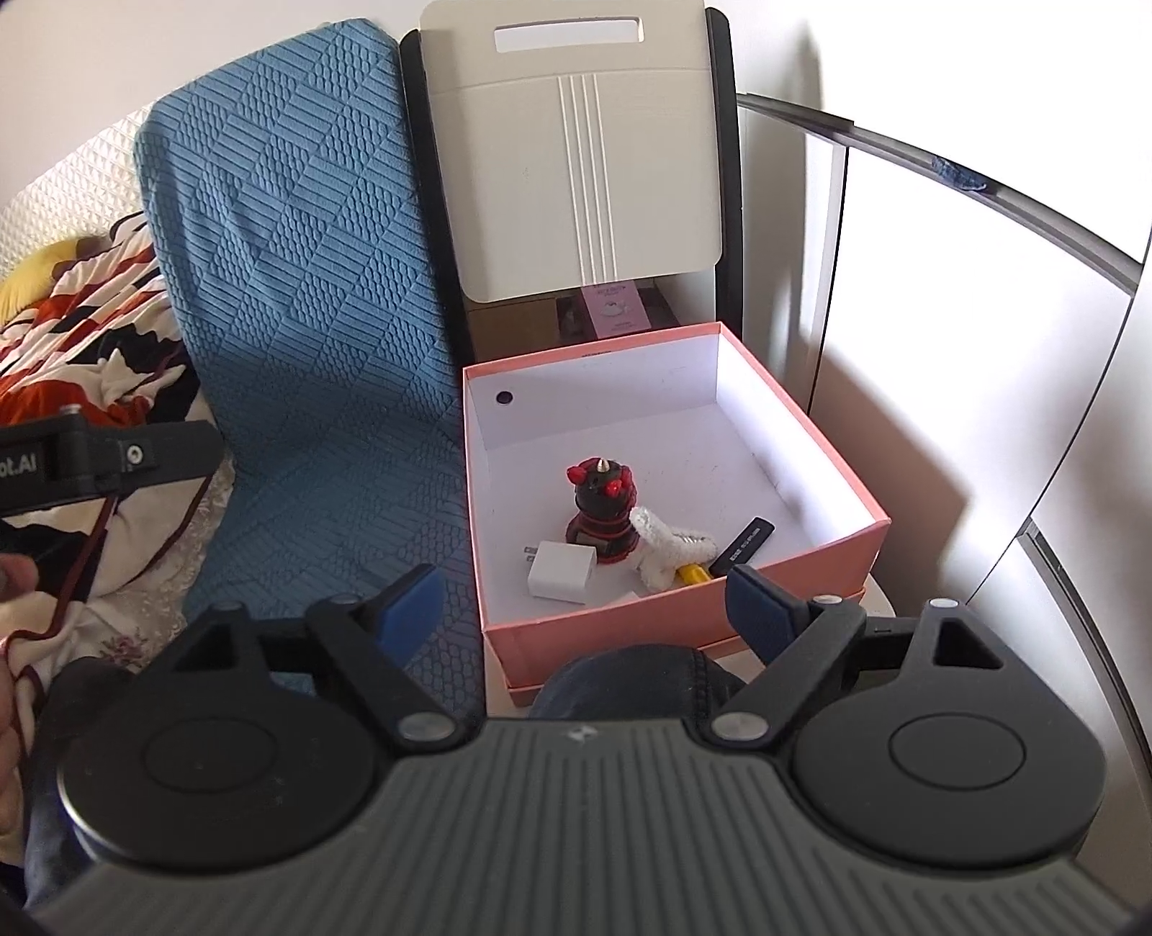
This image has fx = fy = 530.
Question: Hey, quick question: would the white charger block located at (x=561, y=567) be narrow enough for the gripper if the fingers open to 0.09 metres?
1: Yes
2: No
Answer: 1

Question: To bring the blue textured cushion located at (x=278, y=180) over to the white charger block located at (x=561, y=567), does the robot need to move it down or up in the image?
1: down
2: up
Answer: 1

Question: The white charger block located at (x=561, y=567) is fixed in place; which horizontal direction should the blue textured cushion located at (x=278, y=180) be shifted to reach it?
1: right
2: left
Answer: 1

